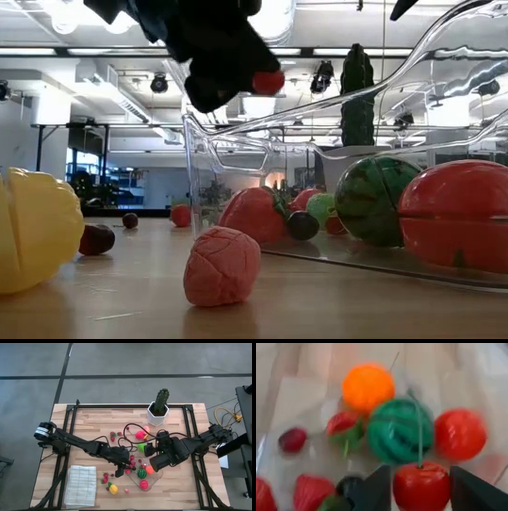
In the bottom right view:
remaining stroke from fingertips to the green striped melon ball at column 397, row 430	3.5 in
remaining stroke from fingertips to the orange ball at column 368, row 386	5.4 in
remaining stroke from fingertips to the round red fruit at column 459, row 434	4.9 in
